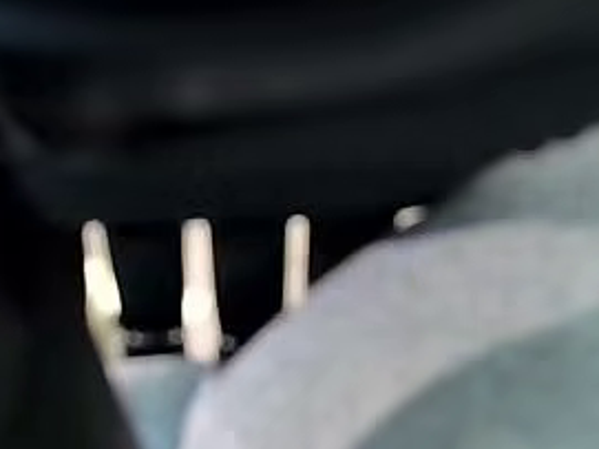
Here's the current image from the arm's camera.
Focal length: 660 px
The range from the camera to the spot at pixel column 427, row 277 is 10.6 centimetres.
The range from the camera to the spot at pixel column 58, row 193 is 5.8 centimetres.
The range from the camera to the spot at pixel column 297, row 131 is 5.9 centimetres.
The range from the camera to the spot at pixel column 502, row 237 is 11.3 centimetres.
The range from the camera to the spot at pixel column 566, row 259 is 11.1 centimetres.
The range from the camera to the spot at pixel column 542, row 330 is 10.2 centimetres.
